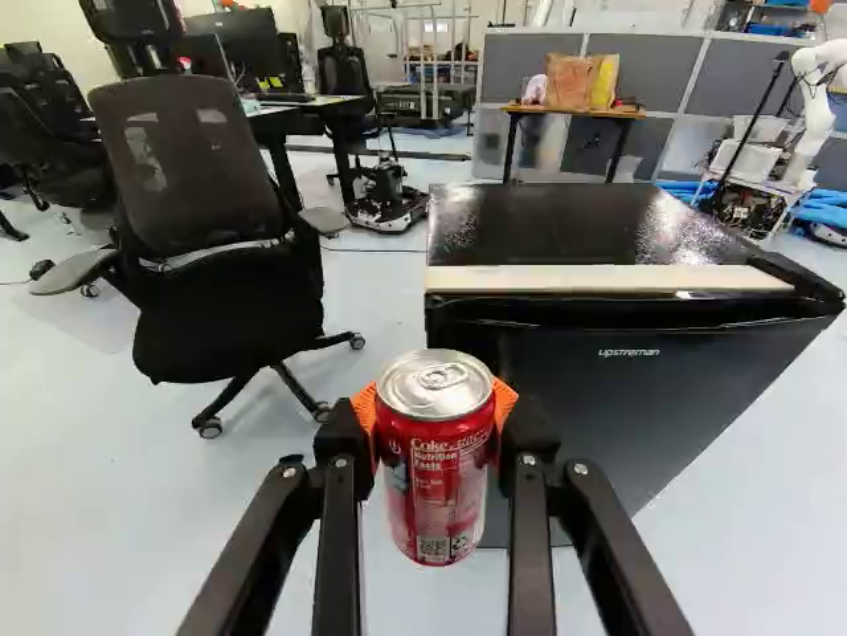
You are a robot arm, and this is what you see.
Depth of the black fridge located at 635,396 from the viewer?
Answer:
41.9 cm.
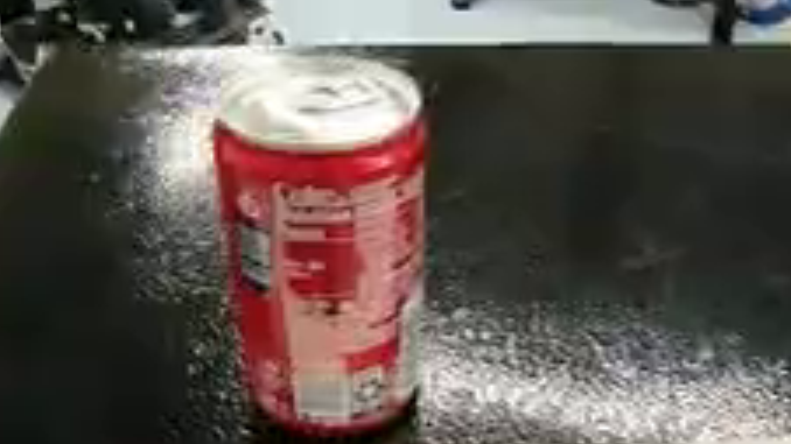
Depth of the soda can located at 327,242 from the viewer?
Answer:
21.9 cm.
